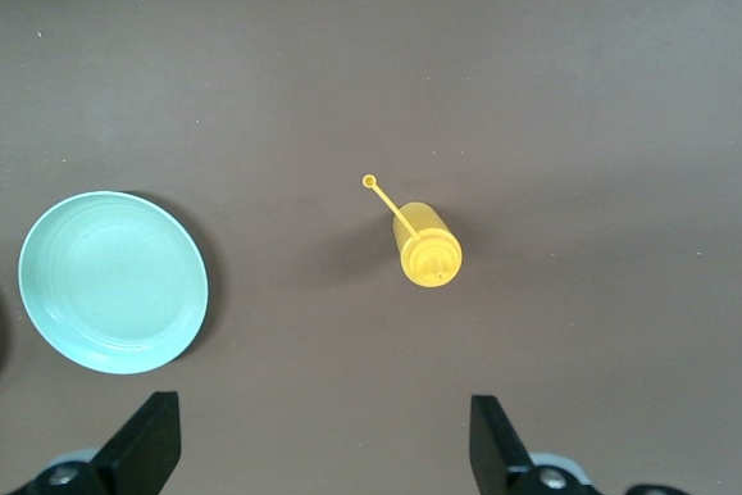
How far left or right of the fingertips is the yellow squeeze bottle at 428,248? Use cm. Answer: right: 6.3 cm
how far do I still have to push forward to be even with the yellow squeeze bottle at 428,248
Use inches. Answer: around 8.4 in
